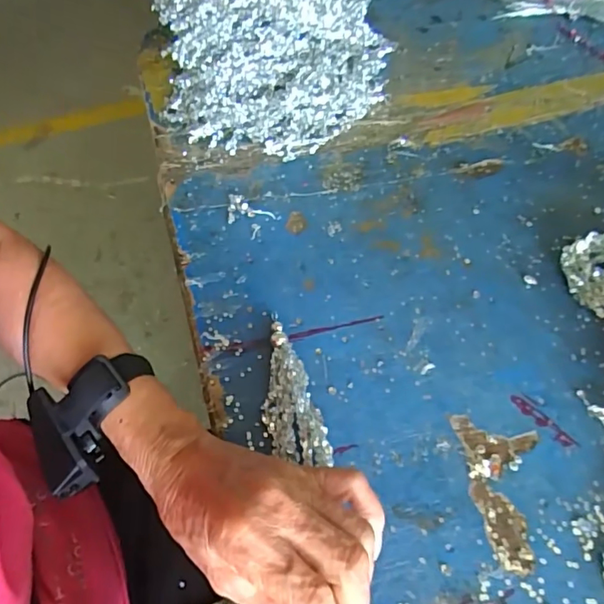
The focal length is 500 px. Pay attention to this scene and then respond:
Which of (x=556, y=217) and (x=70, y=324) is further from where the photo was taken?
(x=556, y=217)

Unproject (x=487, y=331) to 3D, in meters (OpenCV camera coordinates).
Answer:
(0.129, 0.018, 0.384)

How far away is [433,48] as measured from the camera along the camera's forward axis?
581 millimetres

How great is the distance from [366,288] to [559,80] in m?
0.353

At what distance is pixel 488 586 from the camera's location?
0.977 feet

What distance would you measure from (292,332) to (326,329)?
2.5 cm

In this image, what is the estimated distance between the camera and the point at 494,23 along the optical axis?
2.041 feet

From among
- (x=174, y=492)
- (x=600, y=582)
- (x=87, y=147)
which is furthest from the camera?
(x=87, y=147)

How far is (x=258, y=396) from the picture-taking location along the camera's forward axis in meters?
0.341

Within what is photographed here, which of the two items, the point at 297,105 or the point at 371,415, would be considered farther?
the point at 297,105

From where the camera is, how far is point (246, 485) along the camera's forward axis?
252mm

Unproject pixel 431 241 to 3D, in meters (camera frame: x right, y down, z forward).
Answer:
(0.103, -0.053, 0.428)

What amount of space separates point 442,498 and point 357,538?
0.088m

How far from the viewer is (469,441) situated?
1.117 feet

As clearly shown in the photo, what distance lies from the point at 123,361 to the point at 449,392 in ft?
0.716

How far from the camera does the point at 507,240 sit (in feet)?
1.426

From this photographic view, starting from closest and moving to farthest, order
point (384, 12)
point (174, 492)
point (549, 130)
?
point (174, 492) < point (549, 130) < point (384, 12)

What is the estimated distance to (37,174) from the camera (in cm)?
143.8

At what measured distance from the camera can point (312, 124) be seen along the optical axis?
47.6cm

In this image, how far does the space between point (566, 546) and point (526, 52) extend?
51.4cm

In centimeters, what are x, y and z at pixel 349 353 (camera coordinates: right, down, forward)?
(3.0, 3.5, 36.6)

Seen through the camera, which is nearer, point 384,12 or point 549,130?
point 549,130

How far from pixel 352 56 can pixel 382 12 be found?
0.544 feet
